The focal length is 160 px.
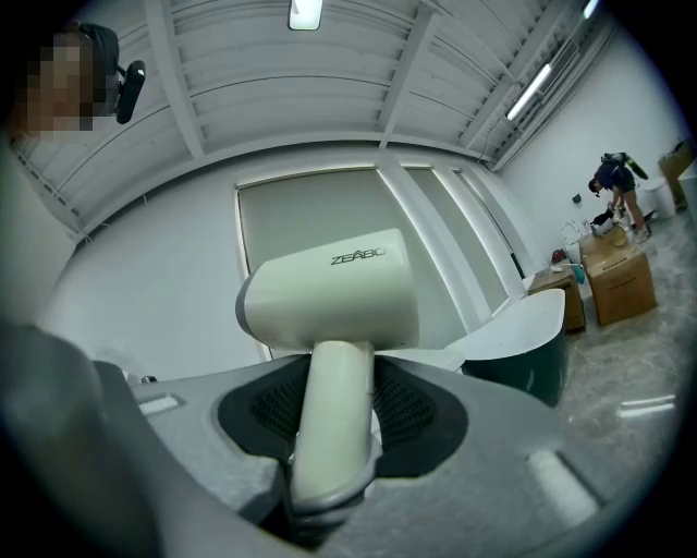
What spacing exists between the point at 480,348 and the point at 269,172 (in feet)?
7.063

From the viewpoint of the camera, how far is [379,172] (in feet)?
5.494

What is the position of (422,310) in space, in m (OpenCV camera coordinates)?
(0.581, 0.255, 1.222)

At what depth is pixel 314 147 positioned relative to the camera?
141.0 centimetres

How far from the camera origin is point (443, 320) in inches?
48.31

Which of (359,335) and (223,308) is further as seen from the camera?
(223,308)

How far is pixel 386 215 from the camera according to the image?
1473 mm

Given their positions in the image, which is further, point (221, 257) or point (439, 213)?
point (439, 213)

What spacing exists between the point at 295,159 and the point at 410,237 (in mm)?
1292

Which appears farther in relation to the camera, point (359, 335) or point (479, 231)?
point (479, 231)

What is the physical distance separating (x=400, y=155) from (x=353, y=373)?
223.6 cm

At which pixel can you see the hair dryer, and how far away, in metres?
(327, 293), 0.092 metres

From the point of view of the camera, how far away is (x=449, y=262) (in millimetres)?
1284

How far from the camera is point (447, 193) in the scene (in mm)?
1840

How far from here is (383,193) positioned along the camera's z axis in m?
1.572

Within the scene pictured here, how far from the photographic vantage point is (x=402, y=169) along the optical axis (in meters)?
1.542

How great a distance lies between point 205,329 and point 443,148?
3226mm

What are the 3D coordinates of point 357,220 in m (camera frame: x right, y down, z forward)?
(0.083, -0.496, 1.389)
